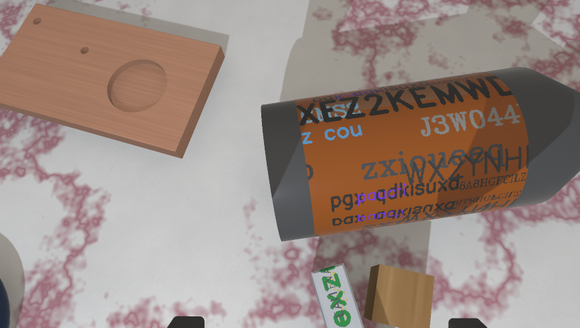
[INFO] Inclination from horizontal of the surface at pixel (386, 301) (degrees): 0 deg
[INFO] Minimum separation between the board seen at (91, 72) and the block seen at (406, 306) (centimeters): 12.1 centimetres
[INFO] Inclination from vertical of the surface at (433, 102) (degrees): 74 deg
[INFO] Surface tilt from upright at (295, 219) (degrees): 34 deg
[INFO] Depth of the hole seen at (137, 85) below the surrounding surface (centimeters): 0.5 centimetres
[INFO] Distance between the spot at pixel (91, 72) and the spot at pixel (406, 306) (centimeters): 21.7 centimetres
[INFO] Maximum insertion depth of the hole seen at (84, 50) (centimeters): 0.3 centimetres
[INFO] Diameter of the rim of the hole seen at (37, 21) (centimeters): 0.5 centimetres
